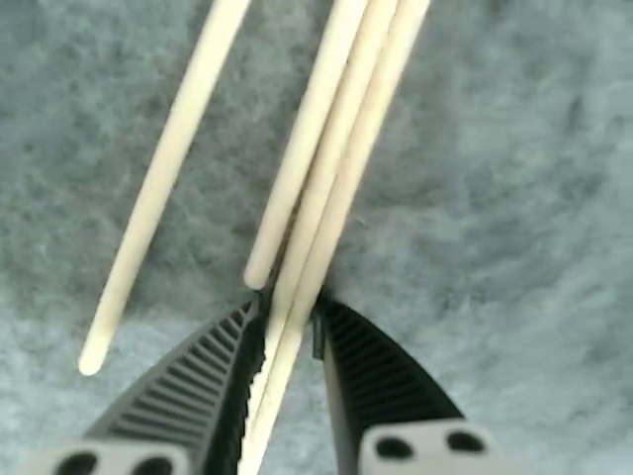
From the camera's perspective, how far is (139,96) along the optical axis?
0.108 m

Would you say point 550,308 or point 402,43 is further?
point 550,308

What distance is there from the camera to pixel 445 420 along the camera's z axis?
0.080 meters

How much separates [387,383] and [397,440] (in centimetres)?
1.8

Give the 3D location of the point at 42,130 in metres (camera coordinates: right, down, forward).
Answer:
(-0.067, -0.027, 0.111)

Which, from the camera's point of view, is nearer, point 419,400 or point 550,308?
point 419,400

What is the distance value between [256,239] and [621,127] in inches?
3.92

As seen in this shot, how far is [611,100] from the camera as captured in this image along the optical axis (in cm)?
11.3

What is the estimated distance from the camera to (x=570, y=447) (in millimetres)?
163

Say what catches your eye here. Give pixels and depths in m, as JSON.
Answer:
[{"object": "chopsticks", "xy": [336, 168], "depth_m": 0.111}]

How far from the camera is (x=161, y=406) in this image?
0.275 feet

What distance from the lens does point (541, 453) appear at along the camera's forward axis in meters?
0.164

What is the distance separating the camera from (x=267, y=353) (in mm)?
127

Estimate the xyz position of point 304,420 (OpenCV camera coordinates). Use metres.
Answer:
(-0.003, 0.062, 0.152)

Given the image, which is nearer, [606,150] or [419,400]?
[419,400]

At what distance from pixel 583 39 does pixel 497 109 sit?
25mm

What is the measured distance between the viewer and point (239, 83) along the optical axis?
10.8 centimetres

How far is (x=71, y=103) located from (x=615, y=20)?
0.431ft
